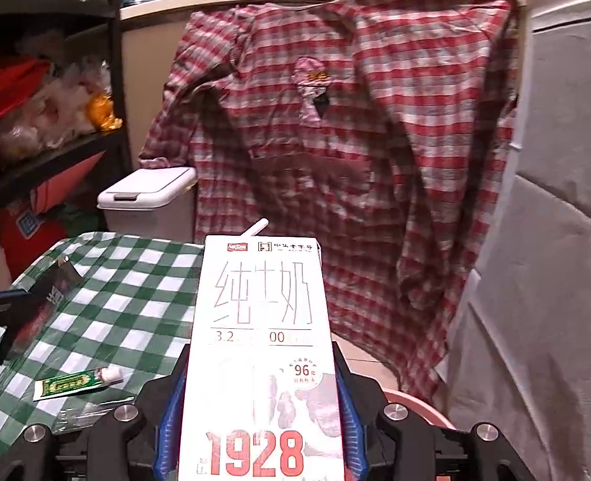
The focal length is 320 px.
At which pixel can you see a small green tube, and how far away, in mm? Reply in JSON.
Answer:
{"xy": [77, 382], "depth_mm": 260}

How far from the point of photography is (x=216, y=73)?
67.9cm

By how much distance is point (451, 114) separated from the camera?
1.282 feet

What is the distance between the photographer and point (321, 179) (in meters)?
0.67

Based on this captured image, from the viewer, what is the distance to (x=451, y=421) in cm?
36.5

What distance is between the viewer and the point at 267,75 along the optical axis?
2.162ft

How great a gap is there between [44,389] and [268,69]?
71.9 centimetres

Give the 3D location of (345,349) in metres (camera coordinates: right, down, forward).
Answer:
(0.128, 0.264, 0.753)

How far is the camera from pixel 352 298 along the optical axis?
0.74 m

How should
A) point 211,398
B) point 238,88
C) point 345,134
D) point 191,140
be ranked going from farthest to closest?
point 191,140 → point 238,88 → point 345,134 → point 211,398

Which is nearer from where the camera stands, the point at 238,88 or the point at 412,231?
the point at 412,231

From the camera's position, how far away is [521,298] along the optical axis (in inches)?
11.66

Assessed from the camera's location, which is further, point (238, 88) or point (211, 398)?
point (238, 88)

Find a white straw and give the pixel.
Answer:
(255, 229)

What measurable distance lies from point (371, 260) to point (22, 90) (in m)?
0.85

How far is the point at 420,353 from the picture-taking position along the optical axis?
56.9 cm

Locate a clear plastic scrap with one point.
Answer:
[87, 415]

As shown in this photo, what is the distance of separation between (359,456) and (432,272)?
49.0cm

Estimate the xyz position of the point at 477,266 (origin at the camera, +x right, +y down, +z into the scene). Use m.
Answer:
(0.266, 0.031, 0.411)

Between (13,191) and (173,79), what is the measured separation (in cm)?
46.0
